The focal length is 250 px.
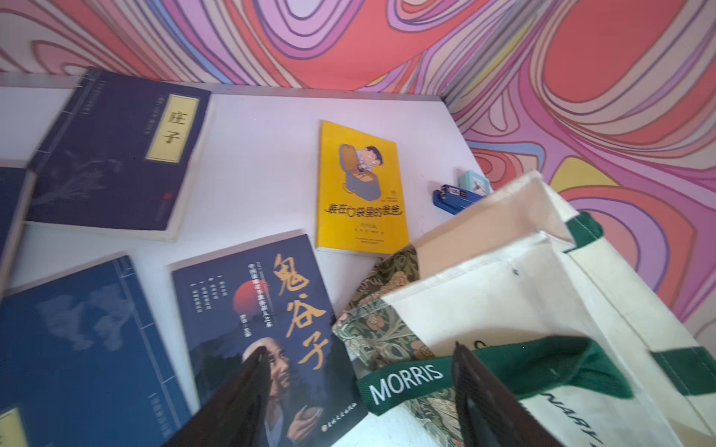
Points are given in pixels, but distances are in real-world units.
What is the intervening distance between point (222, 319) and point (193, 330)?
0.03m

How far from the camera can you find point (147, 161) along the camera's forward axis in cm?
26.8

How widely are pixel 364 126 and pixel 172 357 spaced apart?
1.370 feet

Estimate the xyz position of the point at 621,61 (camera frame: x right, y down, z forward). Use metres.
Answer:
(0.454, -0.256, 0.431)

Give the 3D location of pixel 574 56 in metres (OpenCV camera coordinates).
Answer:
(0.412, -0.293, 0.478)

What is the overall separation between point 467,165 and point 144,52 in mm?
593

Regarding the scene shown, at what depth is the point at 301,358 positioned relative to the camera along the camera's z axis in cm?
27.9

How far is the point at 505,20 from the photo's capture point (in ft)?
1.76

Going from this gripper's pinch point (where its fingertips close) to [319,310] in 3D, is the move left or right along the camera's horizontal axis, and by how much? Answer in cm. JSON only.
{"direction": "left", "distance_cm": 4.9}

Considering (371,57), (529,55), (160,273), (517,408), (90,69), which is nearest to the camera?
(517,408)

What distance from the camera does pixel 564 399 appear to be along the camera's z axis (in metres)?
0.16

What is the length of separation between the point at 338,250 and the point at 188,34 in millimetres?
326

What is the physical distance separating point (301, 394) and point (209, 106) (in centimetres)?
36.4

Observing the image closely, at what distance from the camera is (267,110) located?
391 mm

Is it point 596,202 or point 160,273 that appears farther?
point 596,202

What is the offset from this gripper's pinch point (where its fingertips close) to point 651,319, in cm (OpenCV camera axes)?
(19.3, 1.2, 7.0)

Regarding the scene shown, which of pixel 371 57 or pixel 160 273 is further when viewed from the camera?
pixel 371 57

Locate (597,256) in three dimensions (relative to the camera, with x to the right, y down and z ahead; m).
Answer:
(0.164, 0.024, 0.172)

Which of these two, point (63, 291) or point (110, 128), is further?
point (110, 128)

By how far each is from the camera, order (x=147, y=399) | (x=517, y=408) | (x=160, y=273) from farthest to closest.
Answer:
(x=160, y=273) > (x=147, y=399) > (x=517, y=408)

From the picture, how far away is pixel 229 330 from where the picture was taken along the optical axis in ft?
0.86

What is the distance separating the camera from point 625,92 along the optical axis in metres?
0.43

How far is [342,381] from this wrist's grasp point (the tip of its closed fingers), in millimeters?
228

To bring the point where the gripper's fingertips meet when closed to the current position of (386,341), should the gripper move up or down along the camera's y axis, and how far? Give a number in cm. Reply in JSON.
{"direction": "down", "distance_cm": 6.9}

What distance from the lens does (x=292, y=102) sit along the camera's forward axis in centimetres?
42.2

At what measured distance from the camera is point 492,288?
0.558ft

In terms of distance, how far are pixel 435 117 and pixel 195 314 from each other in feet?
1.93
